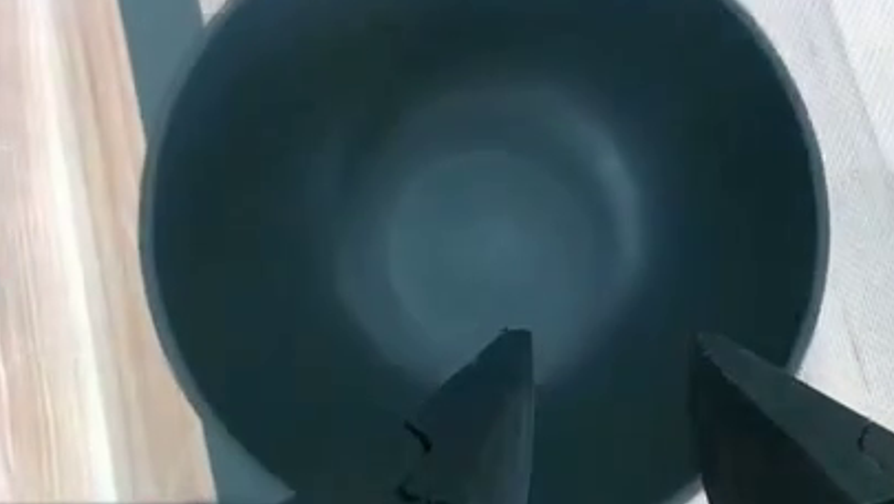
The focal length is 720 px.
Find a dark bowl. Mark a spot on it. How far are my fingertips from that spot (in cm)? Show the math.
Where the fingertips would meet: at (613, 361), depth ≈ 10.9 cm
Dark bowl: at (482, 142), depth ≈ 21.3 cm
Forward = object depth - fingertip depth = 21.3 - 10.9 = 10.4 cm
Right of the fingertips ≈ -2.9 cm
Down from the fingertips ≈ -4.7 cm
Total distance = sqrt(forward^2 + right^2 + down^2) = sqrt(10.4^2 + (-2.9)^2 + (-4.7)^2) = 11.8 cm
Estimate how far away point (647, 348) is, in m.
0.192
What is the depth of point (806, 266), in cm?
16.3
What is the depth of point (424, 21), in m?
0.183
